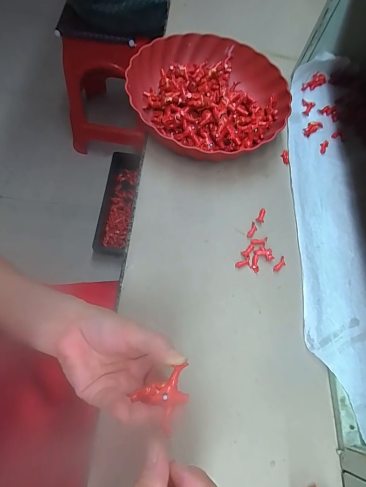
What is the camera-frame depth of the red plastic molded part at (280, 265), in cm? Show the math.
Edge pixels: (284, 257), (273, 271)
Physical size across the line of sight: about 2.3 cm
Apparent size = sqrt((284 - 273)^2 + (271 - 257)^2) = 18 px
Focal length: about 280 px
Depth = focal length * physical size / apparent size = 280 * 2.3 / 18 = 35.8 cm
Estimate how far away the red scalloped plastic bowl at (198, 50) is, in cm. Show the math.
Edge pixels: (128, 97), (291, 97)
Physical size across the line of sight: about 25.1 cm
Apparent size = 291 - 128 = 163 px
Depth = focal length * physical size / apparent size = 280 * 25.1 / 163 = 43.1 cm
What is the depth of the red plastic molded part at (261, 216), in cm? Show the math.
Edge pixels: (264, 208), (257, 222)
Physical size across the line of sight: about 2.2 cm
Apparent size = sqrt((264 - 257)^2 + (222 - 208)^2) = 16 px
Depth = focal length * physical size / apparent size = 280 * 2.2 / 16 = 38.5 cm
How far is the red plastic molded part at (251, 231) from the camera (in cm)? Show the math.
Edge pixels: (254, 222), (247, 237)
Physical size across the line of sight: about 2.3 cm
Apparent size = sqrt((254 - 247)^2 + (237 - 222)^2) = 17 px
Depth = focal length * physical size / apparent size = 280 * 2.3 / 17 = 37.9 cm
